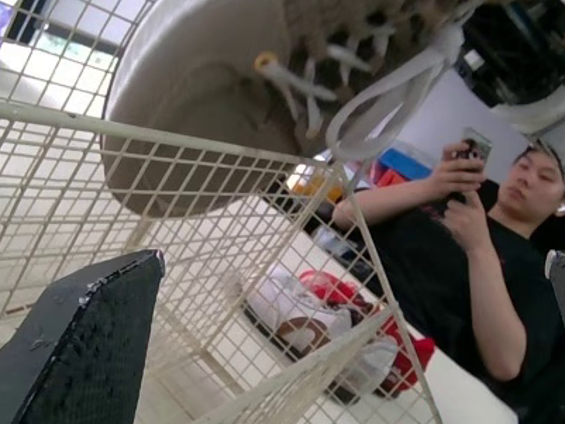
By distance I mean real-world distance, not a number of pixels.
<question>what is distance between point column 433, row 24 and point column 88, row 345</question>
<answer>Somewhere around 17.6 cm.</answer>
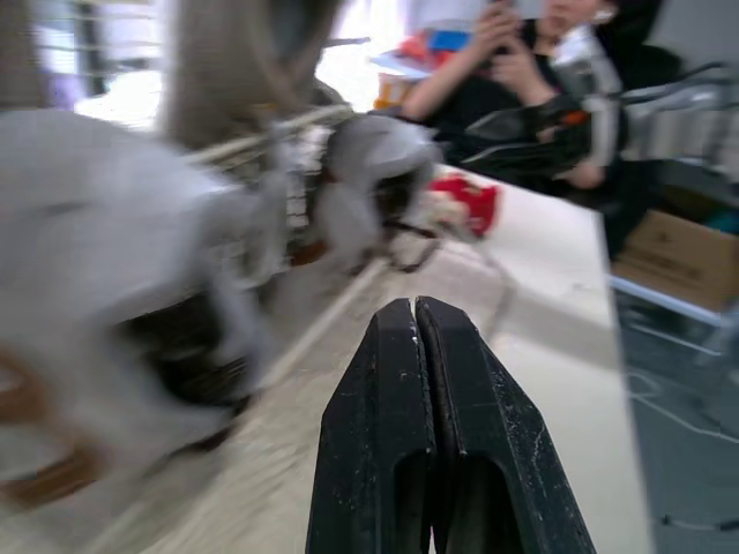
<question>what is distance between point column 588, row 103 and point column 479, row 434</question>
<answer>Somewhere around 38.7 cm.</answer>
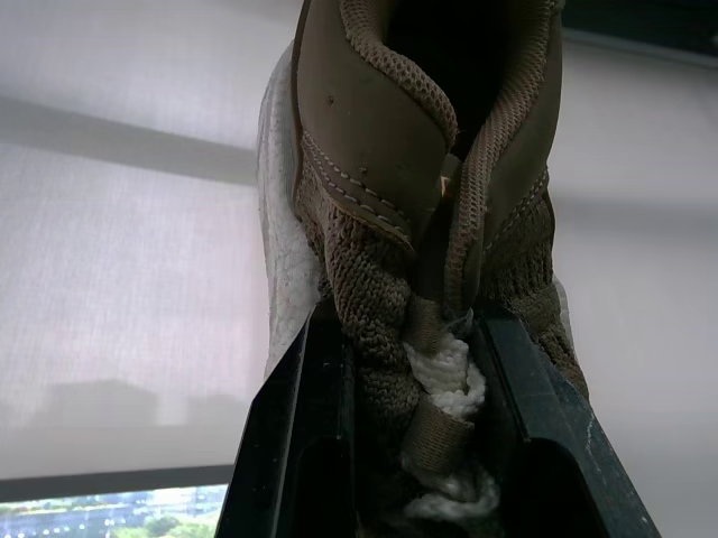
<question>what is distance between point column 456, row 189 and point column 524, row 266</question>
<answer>Somewhere around 2.8 cm.</answer>
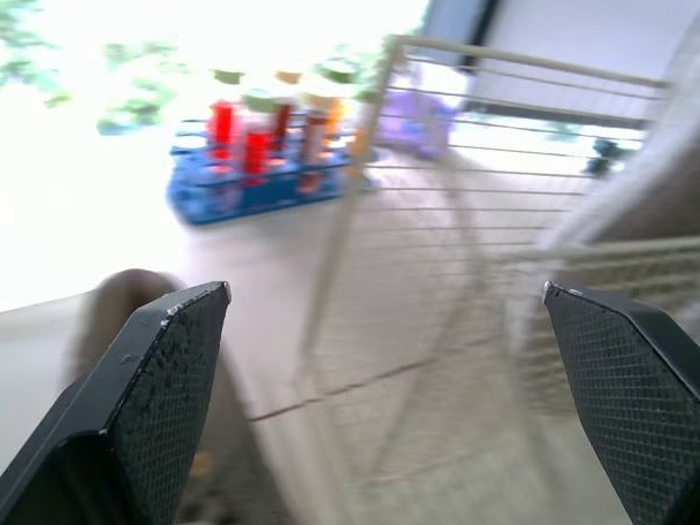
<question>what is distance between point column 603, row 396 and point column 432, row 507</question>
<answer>Somewhere around 22.1 cm.</answer>
